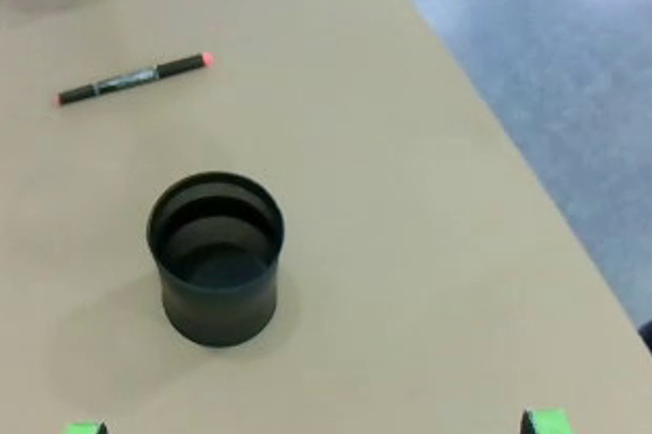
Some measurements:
How wide must the gripper open to fit around the pen holder seen at [216, 224]? Reply in plain English. About 8.4 centimeters, judging by the image.
